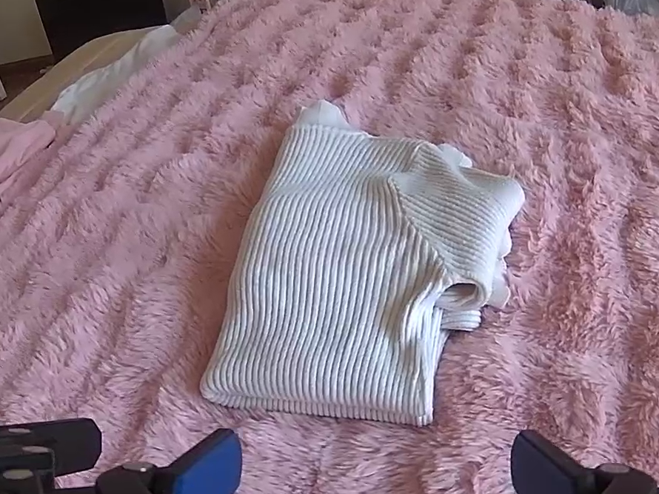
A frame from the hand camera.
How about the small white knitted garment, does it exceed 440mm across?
no

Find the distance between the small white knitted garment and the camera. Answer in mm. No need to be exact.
around 390mm

